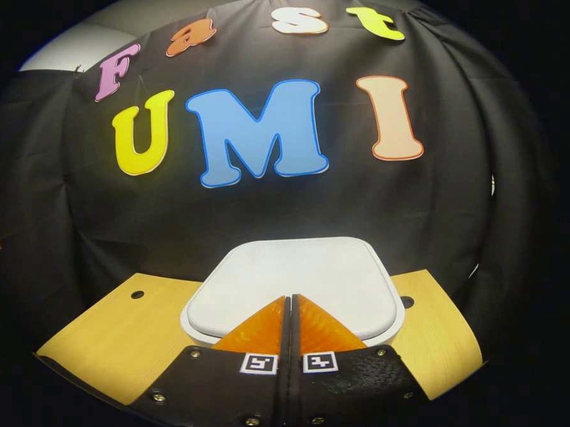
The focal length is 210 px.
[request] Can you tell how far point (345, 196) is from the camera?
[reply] That's 509 mm.
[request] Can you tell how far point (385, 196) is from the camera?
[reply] That's 502 mm.
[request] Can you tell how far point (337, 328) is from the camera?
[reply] That's 95 mm.
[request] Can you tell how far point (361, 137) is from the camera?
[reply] That's 459 mm.
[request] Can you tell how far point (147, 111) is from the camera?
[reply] That's 464 mm.
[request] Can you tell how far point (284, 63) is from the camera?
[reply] That's 408 mm.
